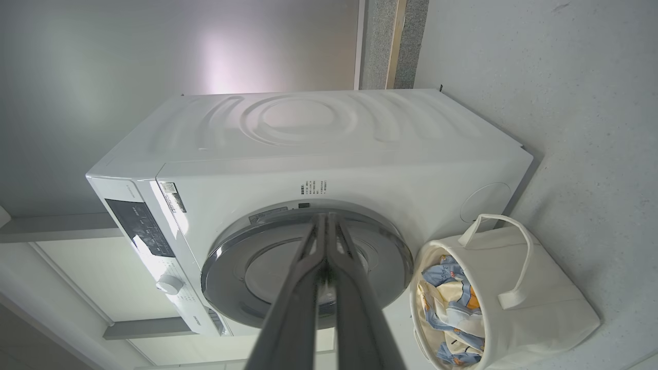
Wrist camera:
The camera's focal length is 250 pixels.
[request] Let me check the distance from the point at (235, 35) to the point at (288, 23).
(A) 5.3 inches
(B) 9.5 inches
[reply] B
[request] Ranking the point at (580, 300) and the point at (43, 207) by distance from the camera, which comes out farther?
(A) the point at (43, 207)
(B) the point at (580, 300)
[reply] A
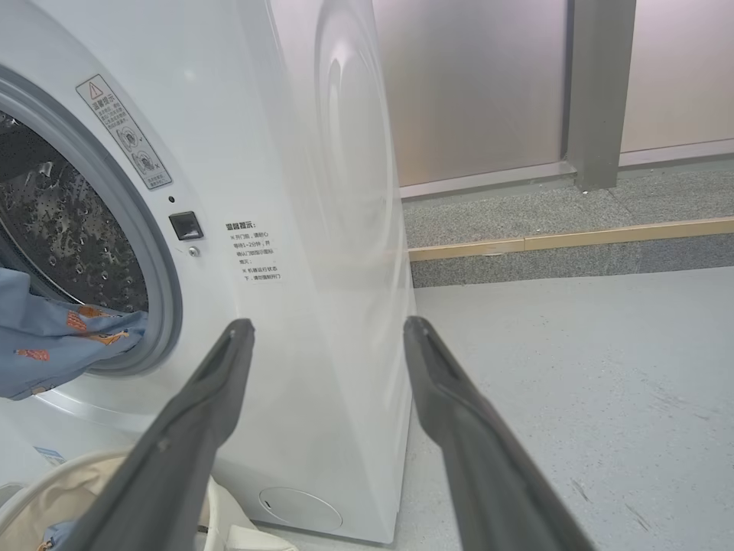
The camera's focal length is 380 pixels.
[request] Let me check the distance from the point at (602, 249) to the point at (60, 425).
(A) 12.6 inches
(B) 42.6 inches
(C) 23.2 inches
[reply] B
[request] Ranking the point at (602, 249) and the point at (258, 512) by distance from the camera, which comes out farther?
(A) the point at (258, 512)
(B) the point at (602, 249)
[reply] B
